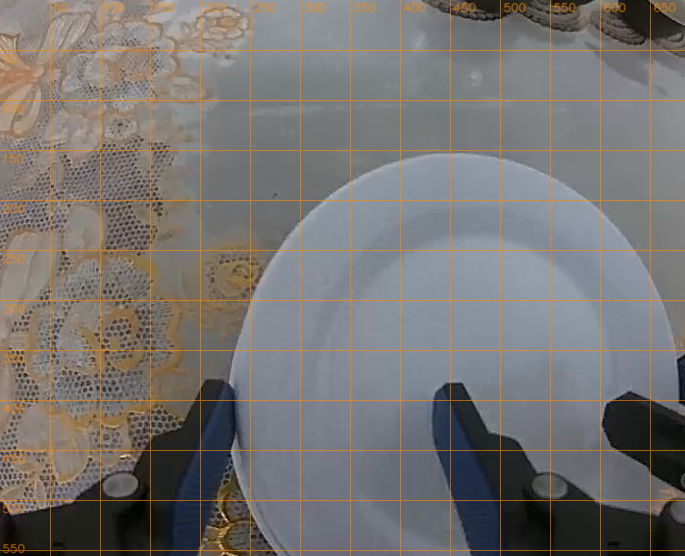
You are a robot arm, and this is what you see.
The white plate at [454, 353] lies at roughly 139 millimeters from the camera.
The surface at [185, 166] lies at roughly 171 millimeters from the camera.
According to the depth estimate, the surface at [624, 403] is 121 millimeters from the camera.
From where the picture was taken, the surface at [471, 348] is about 140 millimeters away.
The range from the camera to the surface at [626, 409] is 120 millimeters.
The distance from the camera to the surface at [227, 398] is 113 millimeters.
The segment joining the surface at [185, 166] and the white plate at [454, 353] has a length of 116 millimeters.
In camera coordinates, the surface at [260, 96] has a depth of 185 millimeters.
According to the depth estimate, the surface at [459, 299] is 143 millimeters from the camera.
